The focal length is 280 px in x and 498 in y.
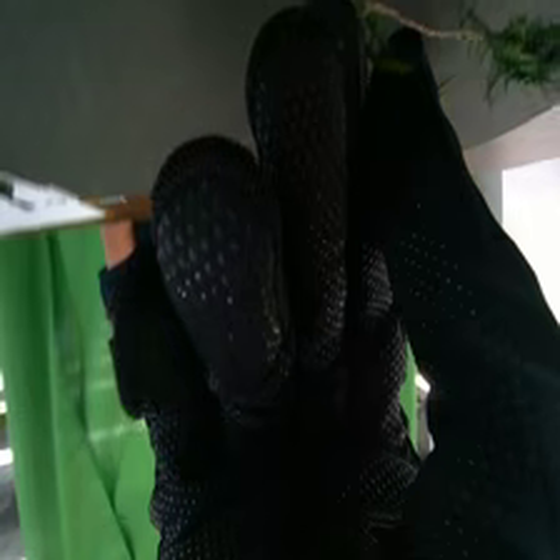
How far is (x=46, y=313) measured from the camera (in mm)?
1185

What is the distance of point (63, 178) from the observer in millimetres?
216

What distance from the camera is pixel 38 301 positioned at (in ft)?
3.85

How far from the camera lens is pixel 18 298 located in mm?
1135

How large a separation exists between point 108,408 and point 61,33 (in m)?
1.43

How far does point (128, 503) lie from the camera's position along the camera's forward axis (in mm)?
1326

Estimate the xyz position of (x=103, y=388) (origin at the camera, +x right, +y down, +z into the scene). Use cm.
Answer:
(-81.1, 28.2, 127.0)

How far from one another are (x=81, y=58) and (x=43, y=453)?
153.2cm

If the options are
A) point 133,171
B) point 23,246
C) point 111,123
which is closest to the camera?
point 111,123

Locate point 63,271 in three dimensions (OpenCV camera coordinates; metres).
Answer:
(-0.938, -0.017, 1.199)

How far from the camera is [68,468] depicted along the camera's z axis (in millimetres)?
1244

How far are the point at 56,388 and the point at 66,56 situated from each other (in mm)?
1456

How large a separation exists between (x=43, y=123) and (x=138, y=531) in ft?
4.97

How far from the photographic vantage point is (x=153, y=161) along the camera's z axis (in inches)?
8.42

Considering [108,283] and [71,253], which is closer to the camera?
[108,283]

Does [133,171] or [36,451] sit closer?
[133,171]

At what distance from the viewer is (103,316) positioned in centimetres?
124.9
